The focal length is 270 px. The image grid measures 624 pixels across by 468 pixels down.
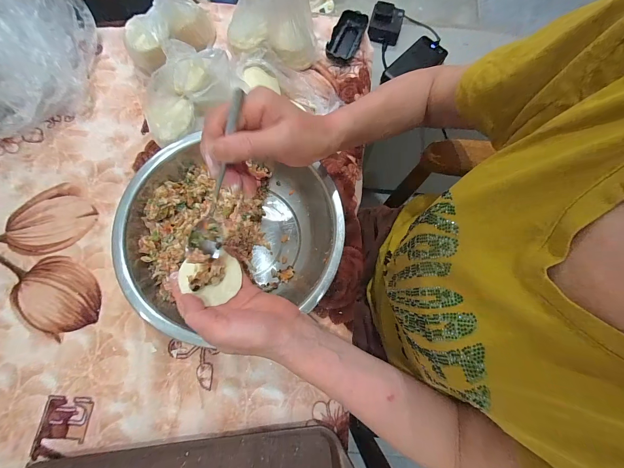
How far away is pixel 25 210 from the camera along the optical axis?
0.413 meters

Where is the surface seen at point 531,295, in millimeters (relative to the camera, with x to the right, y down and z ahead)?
(149, 41, 180)

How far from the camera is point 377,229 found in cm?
48.0

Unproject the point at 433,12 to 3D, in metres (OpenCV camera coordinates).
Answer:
(0.437, -0.796, 0.955)

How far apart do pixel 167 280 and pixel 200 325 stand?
4.78 inches

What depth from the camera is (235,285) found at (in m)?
0.312

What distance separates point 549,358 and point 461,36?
0.776m

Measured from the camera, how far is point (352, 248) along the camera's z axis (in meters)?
0.402

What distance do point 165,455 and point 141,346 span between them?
0.448 ft

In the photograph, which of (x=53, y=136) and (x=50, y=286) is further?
(x=53, y=136)

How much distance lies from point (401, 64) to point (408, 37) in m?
0.105

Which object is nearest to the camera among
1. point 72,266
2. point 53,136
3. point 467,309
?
point 467,309

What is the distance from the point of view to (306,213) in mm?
408

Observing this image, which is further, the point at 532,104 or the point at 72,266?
the point at 72,266

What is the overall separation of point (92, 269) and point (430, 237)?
458mm

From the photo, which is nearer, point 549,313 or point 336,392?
point 549,313

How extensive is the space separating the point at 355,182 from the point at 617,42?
0.303 m

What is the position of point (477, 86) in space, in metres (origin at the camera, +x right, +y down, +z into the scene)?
(0.170, -0.151, 0.273)

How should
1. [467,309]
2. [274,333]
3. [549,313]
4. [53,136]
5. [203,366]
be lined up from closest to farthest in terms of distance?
[549,313], [467,309], [274,333], [203,366], [53,136]

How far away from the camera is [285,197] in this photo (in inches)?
16.68

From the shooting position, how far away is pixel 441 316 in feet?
0.758

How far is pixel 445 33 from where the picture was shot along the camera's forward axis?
657 millimetres

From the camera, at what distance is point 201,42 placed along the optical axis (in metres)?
0.474
